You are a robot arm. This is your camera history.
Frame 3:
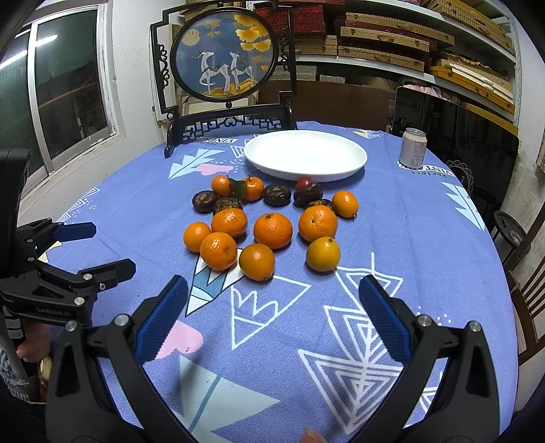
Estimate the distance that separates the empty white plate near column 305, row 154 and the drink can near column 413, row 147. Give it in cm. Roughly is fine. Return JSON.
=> {"value_cm": 26}
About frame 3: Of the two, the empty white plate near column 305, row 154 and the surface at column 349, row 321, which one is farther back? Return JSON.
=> {"value": "empty white plate near column 305, row 154"}
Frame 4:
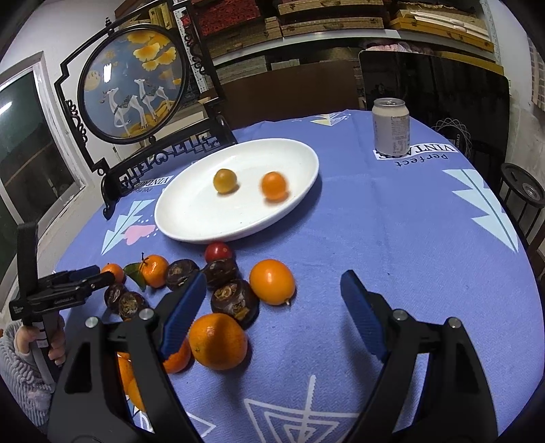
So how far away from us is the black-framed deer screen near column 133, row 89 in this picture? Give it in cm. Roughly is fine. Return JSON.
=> {"value_cm": 34}
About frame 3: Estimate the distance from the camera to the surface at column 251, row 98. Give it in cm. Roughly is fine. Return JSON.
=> {"value_cm": 119}
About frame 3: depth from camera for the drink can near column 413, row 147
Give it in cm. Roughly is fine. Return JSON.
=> {"value_cm": 38}
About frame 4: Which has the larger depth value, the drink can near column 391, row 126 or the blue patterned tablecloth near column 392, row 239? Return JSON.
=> {"value": "drink can"}
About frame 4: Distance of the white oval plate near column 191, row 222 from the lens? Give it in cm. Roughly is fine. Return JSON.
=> {"value_cm": 29}
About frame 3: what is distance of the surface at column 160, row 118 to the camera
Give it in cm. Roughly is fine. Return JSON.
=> {"value_cm": 131}
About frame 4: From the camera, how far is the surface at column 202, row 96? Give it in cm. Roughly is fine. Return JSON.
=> {"value_cm": 106}
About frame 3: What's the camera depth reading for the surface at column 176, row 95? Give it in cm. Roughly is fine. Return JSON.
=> {"value_cm": 136}
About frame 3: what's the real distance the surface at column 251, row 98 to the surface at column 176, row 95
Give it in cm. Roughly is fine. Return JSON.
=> {"value_cm": 70}
